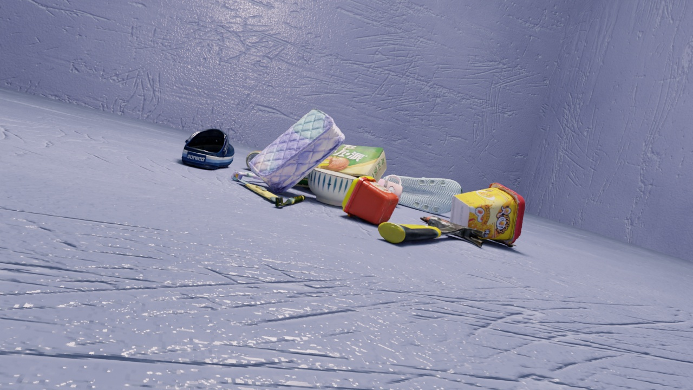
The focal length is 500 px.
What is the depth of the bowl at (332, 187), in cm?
105.9
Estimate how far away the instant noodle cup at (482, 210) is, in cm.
105.6
